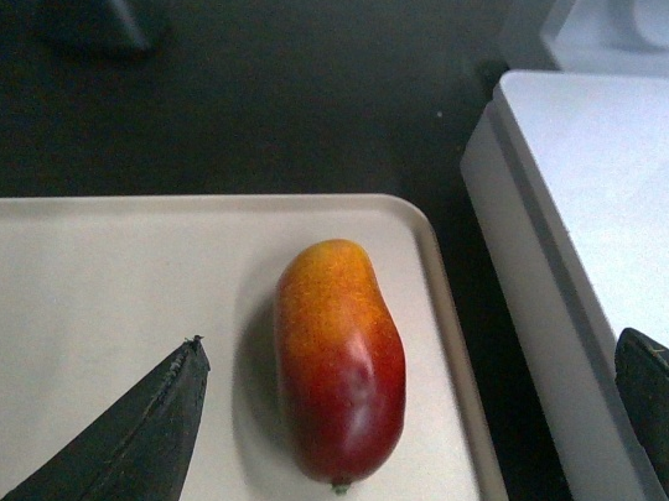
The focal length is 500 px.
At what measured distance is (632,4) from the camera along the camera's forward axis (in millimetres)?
332

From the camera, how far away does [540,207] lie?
23.5 centimetres

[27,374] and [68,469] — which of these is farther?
[27,374]

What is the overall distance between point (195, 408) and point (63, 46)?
383 mm

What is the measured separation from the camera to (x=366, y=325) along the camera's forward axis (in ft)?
0.733

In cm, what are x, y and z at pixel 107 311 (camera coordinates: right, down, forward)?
(-12.2, 3.3, 27.5)

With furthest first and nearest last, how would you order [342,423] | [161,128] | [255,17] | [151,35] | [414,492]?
1. [255,17]
2. [151,35]
3. [161,128]
4. [414,492]
5. [342,423]

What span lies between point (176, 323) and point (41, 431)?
76 mm

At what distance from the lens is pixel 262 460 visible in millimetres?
237

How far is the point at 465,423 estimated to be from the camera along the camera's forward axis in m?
0.252

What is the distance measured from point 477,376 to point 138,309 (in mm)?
189

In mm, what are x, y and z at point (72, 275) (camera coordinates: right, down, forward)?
(-146, 14, 286)

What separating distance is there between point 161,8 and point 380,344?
0.353 meters

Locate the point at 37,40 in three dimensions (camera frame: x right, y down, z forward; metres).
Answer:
(-0.231, -0.165, 0.401)

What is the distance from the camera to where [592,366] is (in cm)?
19.7

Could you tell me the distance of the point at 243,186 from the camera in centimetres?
33.7

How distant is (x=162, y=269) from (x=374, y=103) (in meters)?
0.213

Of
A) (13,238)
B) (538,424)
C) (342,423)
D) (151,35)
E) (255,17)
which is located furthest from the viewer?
(255,17)

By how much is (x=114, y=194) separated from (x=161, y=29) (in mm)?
176

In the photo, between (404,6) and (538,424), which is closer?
(538,424)

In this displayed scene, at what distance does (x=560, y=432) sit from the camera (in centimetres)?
21.9

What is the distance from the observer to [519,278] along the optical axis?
0.253m

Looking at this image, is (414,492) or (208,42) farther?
(208,42)
